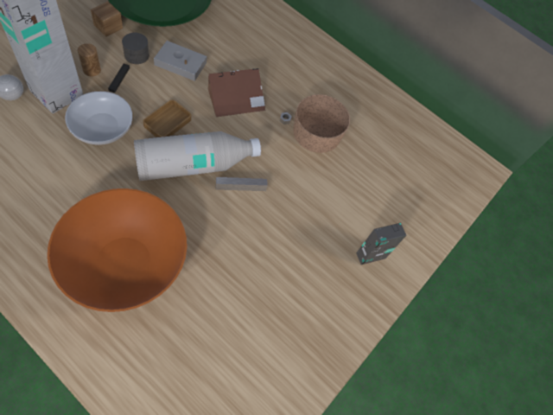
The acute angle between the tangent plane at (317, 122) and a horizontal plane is 0 deg.
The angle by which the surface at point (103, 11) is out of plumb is 90 deg.
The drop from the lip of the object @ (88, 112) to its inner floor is 0.026 meters.
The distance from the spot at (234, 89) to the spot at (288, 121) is 0.114 meters.
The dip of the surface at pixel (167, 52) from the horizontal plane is 0 deg.
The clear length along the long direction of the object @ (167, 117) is 0.069 meters.
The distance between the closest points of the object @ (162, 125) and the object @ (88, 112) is 0.019 meters.
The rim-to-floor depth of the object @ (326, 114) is 0.045 meters.
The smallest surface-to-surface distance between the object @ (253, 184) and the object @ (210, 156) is 0.010 meters.
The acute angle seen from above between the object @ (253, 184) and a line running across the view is 3 deg.
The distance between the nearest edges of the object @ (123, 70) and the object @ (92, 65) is 0.031 meters.
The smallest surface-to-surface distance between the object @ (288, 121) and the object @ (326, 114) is 0.008 meters.
